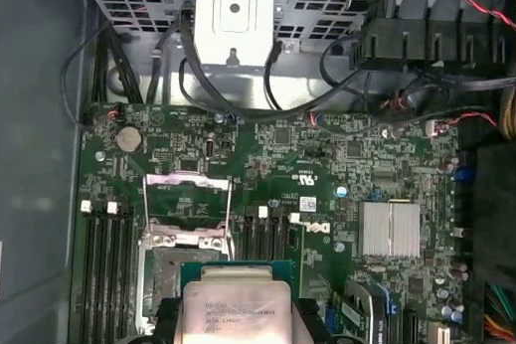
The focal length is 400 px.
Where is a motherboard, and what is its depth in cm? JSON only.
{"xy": [182, 185], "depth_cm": 31.6}
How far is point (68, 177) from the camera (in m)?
0.303
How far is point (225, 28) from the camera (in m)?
0.241
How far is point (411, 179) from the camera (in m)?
0.314
